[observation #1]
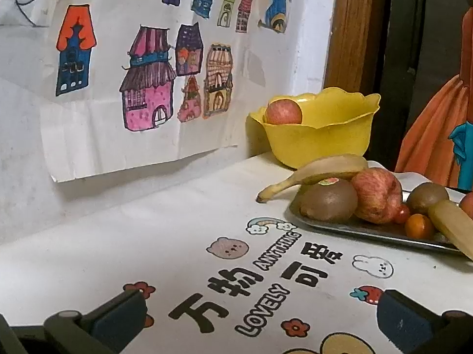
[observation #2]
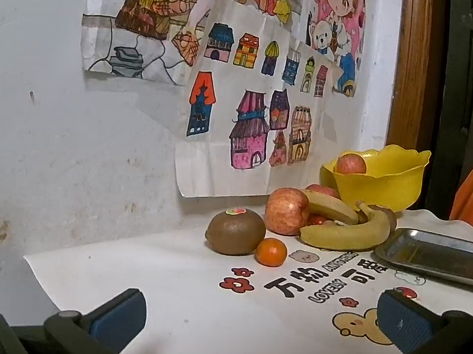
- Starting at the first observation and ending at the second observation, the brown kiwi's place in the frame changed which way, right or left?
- Left.
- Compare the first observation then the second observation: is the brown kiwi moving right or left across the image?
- Left.
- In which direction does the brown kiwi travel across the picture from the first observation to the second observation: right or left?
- Left.
